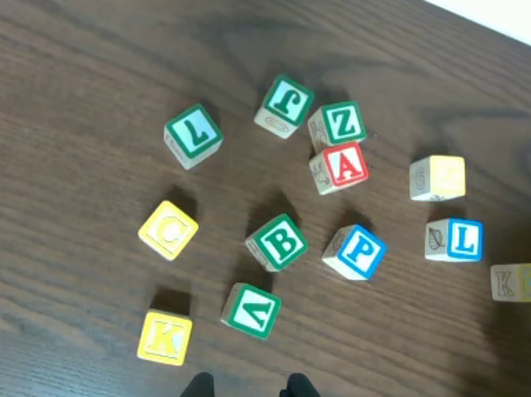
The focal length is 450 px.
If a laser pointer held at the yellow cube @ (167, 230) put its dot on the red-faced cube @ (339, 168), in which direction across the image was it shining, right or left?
right

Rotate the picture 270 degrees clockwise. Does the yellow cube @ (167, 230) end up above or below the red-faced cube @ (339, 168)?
below

